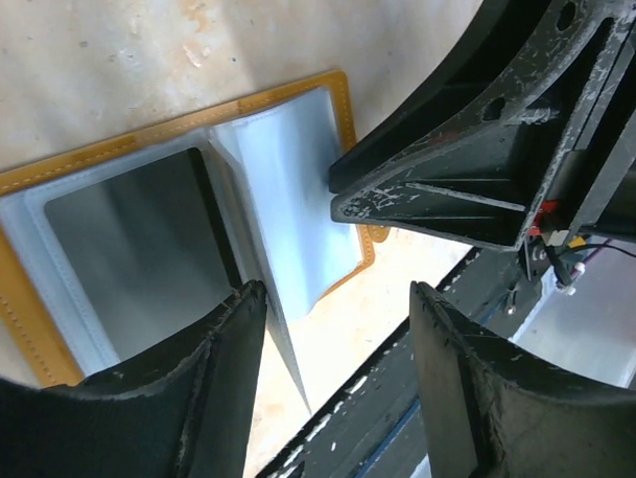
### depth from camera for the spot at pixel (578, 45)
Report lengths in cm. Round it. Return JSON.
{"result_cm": 12}

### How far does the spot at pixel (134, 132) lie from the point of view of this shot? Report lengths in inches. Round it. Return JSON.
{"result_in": 6}

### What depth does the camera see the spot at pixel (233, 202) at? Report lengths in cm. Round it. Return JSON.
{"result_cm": 19}

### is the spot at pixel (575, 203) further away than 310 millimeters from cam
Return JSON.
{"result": false}

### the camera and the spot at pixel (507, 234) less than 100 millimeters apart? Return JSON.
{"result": false}

